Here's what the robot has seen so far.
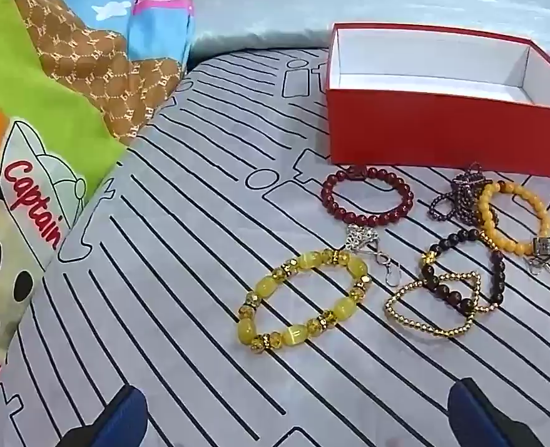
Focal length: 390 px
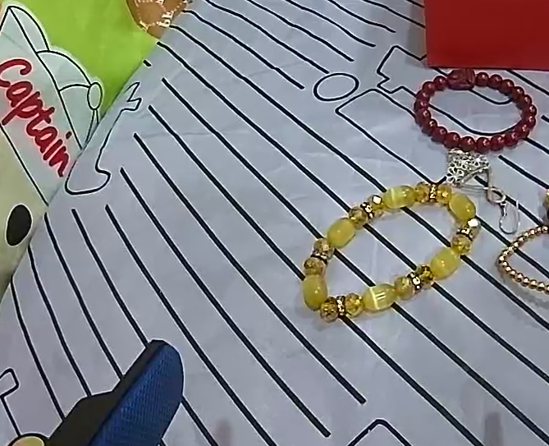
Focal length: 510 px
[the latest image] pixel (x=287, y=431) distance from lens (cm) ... 18.4
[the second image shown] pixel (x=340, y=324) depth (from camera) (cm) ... 20.4
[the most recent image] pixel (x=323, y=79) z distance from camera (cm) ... 29.3
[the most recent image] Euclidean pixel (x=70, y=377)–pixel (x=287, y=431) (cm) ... 10.9
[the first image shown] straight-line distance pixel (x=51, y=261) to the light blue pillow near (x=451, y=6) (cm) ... 66.7
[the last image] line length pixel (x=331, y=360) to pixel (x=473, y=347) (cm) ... 5.6
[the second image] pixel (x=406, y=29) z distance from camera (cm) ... 30.5
